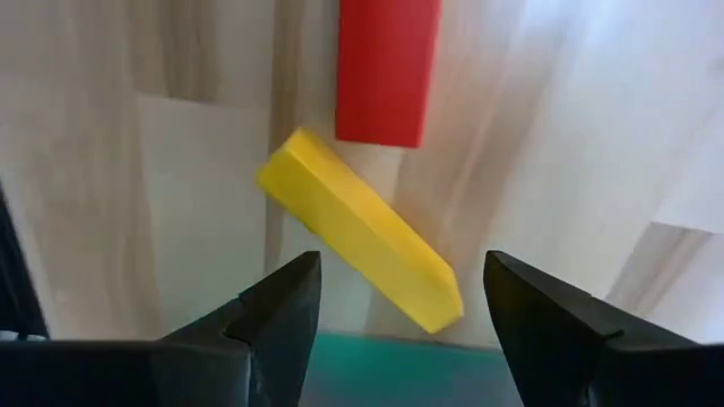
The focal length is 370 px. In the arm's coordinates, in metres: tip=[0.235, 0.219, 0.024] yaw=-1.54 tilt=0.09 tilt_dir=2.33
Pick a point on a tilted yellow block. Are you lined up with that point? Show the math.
Tilted yellow block: at (361, 230)
Going straight down, the gripper lands at: (402, 266)
Offset right in the picture: about -0.012 m
Offset up in the picture: about 0.012 m
Picture right, in the arm's axes = (cos(yaw), sin(yaw)) = (cos(-1.54), sin(-1.54)) = (0.031, -1.000)
Picture up, in the arm's axes = (-sin(yaw), cos(yaw)) = (1.000, 0.031)
Move = offset right * picture right + offset up * picture up = -0.012 * (0.031, -1.000) + 0.012 * (1.000, 0.031) = (0.012, 0.012) m
Goal = tip + move = (0.235, 0.219) + (0.012, 0.012) = (0.247, 0.231) m
Length of the move = sqrt(0.012^2 + 0.012^2) = 0.017 m
Lined up (within 0.02 m)? 0.017 < 0.02, so yes
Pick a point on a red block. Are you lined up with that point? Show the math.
Red block: at (387, 70)
Going straight down, the gripper lands at: (402, 266)
Offset right in the picture: about -0.006 m
Offset up in the picture: about 0.055 m
Picture right, in the arm's axes = (cos(yaw), sin(yaw)) = (cos(-1.54), sin(-1.54)) = (0.031, -1.000)
Picture up, in the arm's axes = (-sin(yaw), cos(yaw)) = (1.000, 0.031)
Move = offset right * picture right + offset up * picture up = -0.006 * (0.031, -1.000) + 0.055 * (1.000, 0.031) = (0.055, 0.008) m
Goal = tip + move = (0.235, 0.219) + (0.055, 0.008) = (0.290, 0.227) m
Length of the move = sqrt(0.055^2 + 0.008^2) = 0.056 m
Lined up (within 0.02 m)? 0.056 >= 0.02, so no
